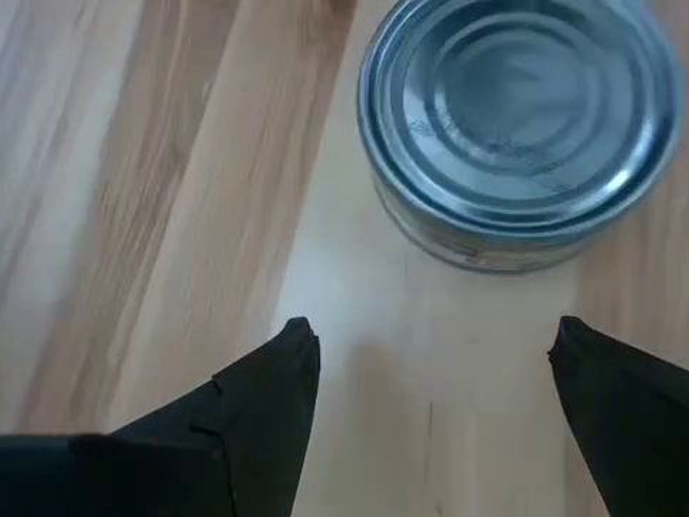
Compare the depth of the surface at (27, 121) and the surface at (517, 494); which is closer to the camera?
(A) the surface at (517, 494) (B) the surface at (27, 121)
(A)
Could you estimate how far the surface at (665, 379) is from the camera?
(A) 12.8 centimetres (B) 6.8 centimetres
(B)
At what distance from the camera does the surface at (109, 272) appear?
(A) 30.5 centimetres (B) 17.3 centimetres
(B)
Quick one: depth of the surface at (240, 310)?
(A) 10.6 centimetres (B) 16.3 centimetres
(B)
